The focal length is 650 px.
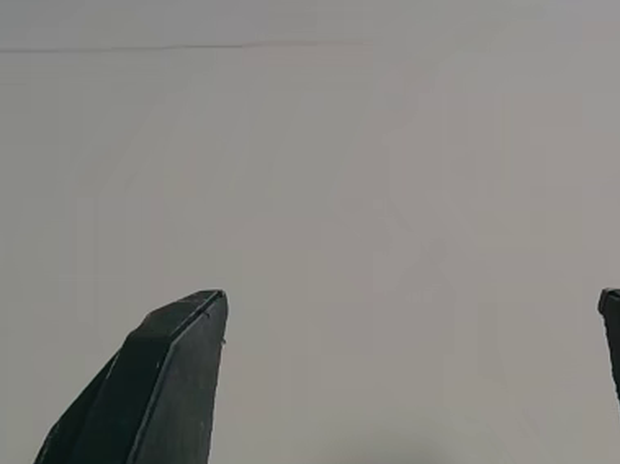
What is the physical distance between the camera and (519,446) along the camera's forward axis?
187 mm

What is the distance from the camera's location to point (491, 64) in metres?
0.42

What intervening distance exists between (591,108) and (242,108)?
0.663 ft

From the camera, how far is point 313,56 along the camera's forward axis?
44.6 centimetres

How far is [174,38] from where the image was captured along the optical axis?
19.00 inches

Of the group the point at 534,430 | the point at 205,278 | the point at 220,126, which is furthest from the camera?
the point at 220,126

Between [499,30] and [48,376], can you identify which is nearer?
[48,376]

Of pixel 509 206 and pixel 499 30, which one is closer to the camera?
pixel 509 206

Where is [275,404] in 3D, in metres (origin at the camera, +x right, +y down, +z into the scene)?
(-0.011, 0.056, 0.207)

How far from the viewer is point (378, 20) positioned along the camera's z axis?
49.3cm

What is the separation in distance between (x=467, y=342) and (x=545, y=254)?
0.06 m

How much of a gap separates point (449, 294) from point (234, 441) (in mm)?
98

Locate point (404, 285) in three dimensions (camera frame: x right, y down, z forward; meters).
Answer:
(0.037, 0.021, 0.249)

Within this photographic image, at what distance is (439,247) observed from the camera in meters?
0.27

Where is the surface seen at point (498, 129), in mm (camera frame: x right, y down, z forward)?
(102, -56, 346)

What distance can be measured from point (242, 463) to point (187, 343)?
0.10m

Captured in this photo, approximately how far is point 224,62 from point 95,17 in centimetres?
15.5

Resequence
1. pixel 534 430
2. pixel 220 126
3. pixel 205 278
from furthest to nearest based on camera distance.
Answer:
pixel 220 126 → pixel 205 278 → pixel 534 430

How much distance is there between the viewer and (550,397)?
0.660ft

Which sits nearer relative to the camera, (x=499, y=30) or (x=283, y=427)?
(x=283, y=427)

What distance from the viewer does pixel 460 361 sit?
0.709 ft

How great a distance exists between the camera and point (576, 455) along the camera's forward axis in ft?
0.60

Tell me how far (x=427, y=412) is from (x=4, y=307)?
17.1 cm
